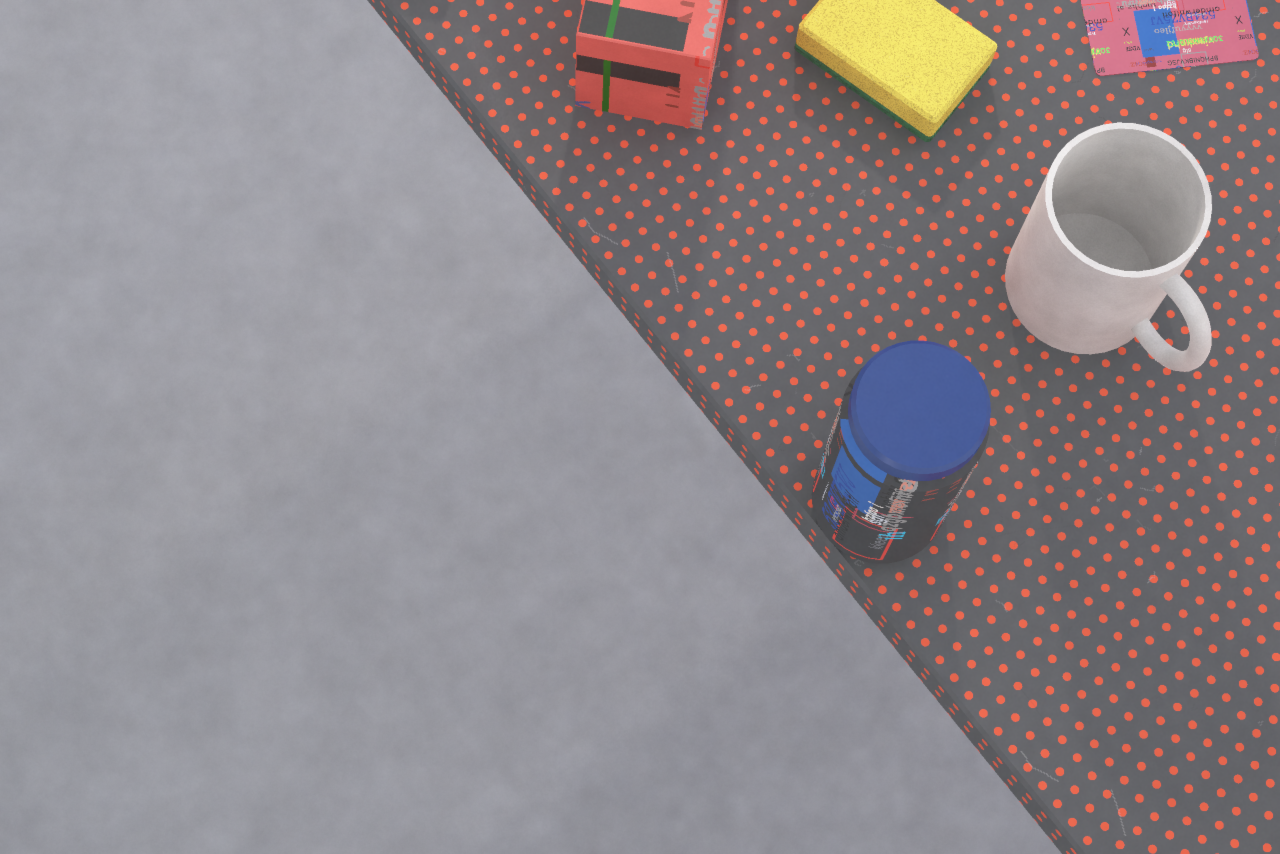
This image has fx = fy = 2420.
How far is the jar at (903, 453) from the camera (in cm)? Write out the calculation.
Physical size: about 6.2 cm
Endpoints: (836, 418), (963, 485)
Size in pixels = sqrt((963 - 836)^2 + (485 - 418)^2) = 144 px
Depth = focal length * physical size / size in pixels = 2420 * 6.2 / 144 = 104.2 cm
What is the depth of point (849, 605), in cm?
212.1
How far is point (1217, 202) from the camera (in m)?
1.223
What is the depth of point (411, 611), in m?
2.107
